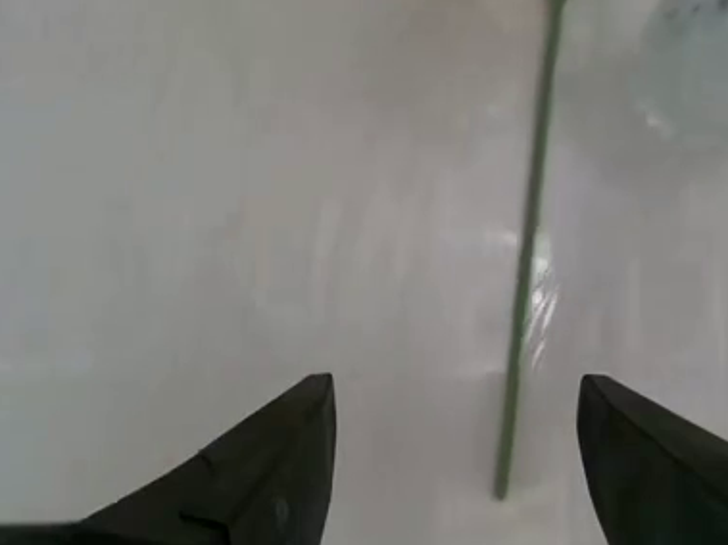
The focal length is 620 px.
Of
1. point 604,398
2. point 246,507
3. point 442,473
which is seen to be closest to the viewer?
point 246,507

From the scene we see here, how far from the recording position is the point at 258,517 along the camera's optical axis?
0.065 metres

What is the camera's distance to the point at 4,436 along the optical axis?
0.736 ft

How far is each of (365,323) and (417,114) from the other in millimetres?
83

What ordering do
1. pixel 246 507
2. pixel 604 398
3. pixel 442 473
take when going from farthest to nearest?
pixel 442 473 → pixel 604 398 → pixel 246 507

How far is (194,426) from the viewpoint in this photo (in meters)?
0.224

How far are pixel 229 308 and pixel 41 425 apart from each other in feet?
0.255

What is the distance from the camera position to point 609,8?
24.8 centimetres

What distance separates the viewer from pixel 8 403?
22.6 centimetres

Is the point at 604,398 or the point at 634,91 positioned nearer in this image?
the point at 604,398

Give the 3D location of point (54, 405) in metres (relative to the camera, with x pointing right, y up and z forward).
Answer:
(-0.110, -0.048, 0.226)

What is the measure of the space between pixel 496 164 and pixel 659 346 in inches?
3.62

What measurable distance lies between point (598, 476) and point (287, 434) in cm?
5.0

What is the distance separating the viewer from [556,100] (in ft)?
0.794

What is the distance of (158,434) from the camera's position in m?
0.223

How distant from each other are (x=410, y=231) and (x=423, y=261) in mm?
13

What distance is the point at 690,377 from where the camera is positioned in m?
0.222

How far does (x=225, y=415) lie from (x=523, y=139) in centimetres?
15.2

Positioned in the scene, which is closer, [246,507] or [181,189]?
[246,507]

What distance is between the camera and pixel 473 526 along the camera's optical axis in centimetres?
21.6

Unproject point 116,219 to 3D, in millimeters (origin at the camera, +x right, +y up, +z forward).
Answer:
(-92, 19, 237)

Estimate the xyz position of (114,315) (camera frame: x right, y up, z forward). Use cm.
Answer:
(-9.0, -1.6, 23.1)
